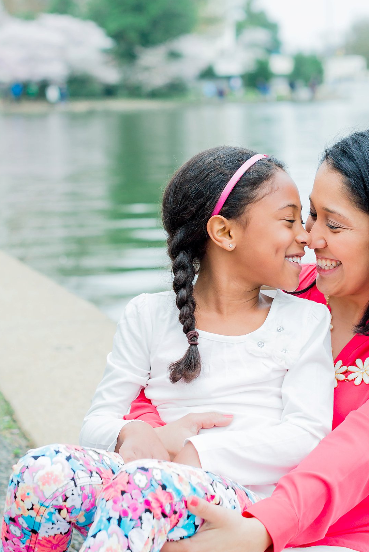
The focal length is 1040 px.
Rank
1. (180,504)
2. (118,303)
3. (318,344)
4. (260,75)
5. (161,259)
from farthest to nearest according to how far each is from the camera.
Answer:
1. (260,75)
2. (161,259)
3. (118,303)
4. (318,344)
5. (180,504)

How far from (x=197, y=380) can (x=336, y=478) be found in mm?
466

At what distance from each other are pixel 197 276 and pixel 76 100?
145ft

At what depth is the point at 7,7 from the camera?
5667 cm

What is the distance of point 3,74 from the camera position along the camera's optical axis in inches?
1712

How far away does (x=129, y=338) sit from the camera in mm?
2444

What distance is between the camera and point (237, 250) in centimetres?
240

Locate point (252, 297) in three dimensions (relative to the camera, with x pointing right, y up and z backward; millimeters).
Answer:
(161, -51, -2480)

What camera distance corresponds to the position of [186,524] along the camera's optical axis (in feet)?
6.43

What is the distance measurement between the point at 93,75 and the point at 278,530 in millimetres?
45878

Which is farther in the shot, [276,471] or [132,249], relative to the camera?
[132,249]

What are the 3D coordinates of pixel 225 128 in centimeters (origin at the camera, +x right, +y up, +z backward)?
(103, 372, -2607)

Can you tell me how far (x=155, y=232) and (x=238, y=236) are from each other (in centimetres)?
681

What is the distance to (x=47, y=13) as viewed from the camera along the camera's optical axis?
5017 centimetres

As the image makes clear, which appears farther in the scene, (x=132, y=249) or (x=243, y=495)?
(x=132, y=249)

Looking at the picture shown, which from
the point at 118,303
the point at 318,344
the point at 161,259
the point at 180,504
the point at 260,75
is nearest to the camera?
the point at 180,504

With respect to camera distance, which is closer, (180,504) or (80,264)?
(180,504)

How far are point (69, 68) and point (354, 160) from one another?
4499 centimetres

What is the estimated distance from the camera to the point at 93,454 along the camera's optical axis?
2.14 metres

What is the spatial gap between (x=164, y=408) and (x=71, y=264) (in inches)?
214

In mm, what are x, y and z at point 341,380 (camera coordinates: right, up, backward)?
(361, -240, -2392)

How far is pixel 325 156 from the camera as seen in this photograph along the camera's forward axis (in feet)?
7.82

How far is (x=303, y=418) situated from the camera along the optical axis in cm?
224
